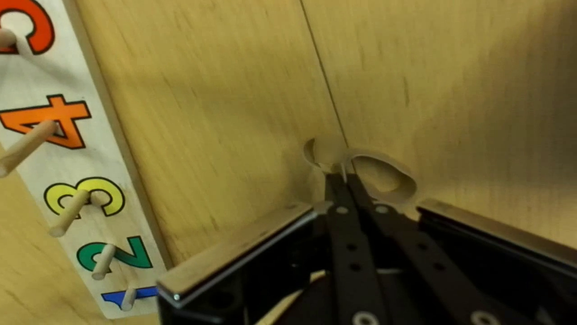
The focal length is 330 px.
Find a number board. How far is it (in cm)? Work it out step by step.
Location: (90, 164)
Opposite edges: (21, 177), (124, 139)
Size in pixels = √((124 - 21)² + (177 - 139)²) = 110 px
Physical size ≈ 5.9 cm
Distance from the camera = focal length × physical size / size in pixels = 330 × 5.9 / 110 = 17.7 cm
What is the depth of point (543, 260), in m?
0.10
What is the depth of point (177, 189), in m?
0.20
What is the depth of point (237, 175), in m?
0.20
